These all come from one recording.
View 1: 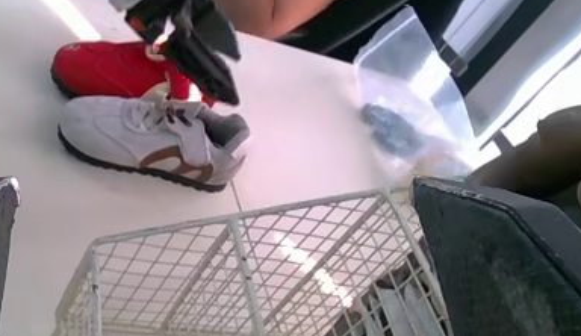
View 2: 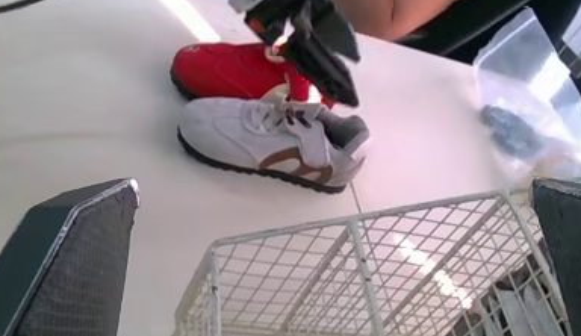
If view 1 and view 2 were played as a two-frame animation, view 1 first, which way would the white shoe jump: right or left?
right
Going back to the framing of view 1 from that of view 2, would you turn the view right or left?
right
